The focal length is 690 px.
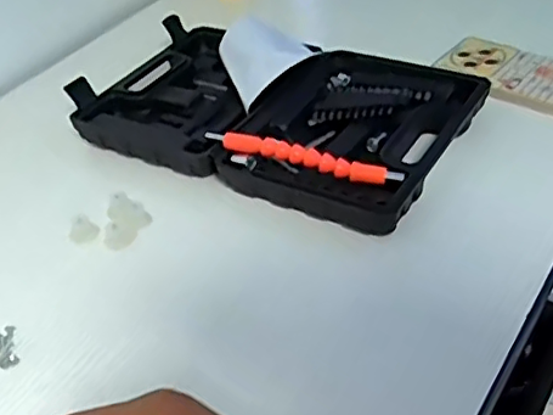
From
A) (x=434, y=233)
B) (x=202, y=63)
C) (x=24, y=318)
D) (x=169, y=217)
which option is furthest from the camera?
(x=434, y=233)

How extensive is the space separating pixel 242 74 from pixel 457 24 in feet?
1.645

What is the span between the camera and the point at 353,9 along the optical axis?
1.136 meters

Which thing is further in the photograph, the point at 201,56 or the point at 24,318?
the point at 201,56

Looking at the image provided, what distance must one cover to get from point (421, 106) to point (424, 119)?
1.5cm

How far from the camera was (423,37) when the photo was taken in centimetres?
111.1

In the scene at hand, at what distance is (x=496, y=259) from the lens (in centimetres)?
121.2

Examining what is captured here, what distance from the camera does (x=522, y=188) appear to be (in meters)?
1.144

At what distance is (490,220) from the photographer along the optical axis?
1162mm

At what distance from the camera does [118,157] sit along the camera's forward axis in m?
0.645

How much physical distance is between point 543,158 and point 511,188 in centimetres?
7.5

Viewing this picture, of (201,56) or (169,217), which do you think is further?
(201,56)

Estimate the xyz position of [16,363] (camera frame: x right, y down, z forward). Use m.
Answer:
(-0.181, 0.108, 0.471)

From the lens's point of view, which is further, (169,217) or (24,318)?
(169,217)

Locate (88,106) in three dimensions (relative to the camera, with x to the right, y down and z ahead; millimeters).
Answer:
(-184, -98, 670)

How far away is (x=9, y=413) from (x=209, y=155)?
25.6cm

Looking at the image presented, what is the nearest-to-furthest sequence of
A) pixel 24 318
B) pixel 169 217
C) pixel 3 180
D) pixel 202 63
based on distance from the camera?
pixel 24 318
pixel 169 217
pixel 3 180
pixel 202 63

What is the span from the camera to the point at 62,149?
651 mm

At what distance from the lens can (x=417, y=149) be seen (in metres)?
0.653

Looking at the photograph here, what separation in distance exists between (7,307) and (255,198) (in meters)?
0.213

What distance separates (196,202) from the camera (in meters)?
0.590

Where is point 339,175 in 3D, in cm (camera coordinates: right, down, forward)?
(5.0, -2.5, 54.4)

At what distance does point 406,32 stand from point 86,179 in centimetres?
67.6
